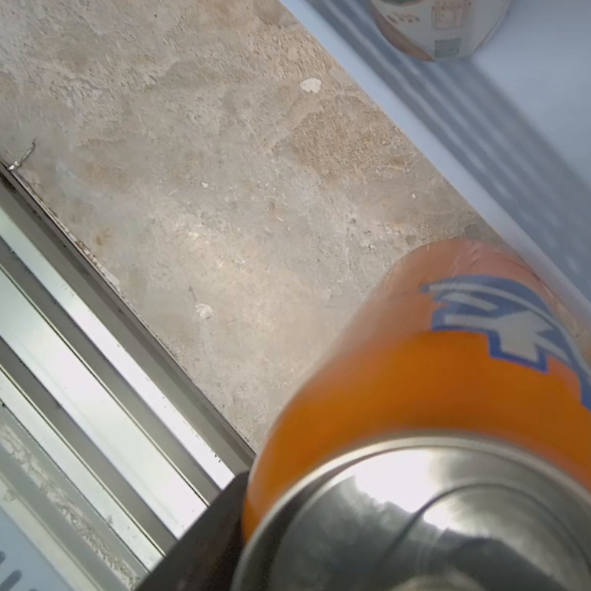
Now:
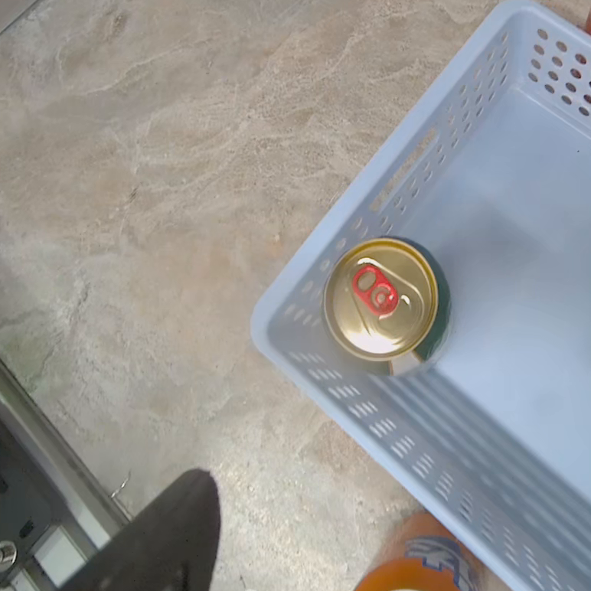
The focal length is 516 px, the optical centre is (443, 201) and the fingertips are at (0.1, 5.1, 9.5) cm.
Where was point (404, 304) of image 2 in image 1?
out of view
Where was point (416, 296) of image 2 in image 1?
out of view
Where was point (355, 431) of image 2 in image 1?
[366, 79]
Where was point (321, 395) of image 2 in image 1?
[315, 18]
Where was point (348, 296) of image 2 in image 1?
out of view
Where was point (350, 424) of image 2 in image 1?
[358, 68]
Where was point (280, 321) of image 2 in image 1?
out of view
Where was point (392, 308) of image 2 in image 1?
out of view
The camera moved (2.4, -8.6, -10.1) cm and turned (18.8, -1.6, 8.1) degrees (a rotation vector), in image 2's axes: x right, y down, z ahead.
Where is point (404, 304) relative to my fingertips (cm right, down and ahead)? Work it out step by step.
Same point in image 1: out of view, so can't triangulate
Depth ≈ 24.7 cm
Right of the camera ≈ -1.9 cm
Down from the camera ≈ 4.6 cm
Offset = (right, down, depth) - fingertips = (-1.9, 4.6, 24.7) - (0.1, 5.1, 9.5) = (-2.0, -0.5, 15.2) cm
Would closing now pinch that exact spot? no
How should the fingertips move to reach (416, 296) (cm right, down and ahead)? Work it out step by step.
Same point in image 1: out of view, so can't triangulate
Depth ≈ 24.8 cm
Right of the camera ≈ -1.3 cm
Down from the camera ≈ 4.2 cm
Offset = (right, down, depth) - fingertips = (-1.3, 4.2, 24.8) - (0.1, 5.1, 9.5) = (-1.4, -0.9, 15.3) cm
Would closing now pinch that exact spot? no
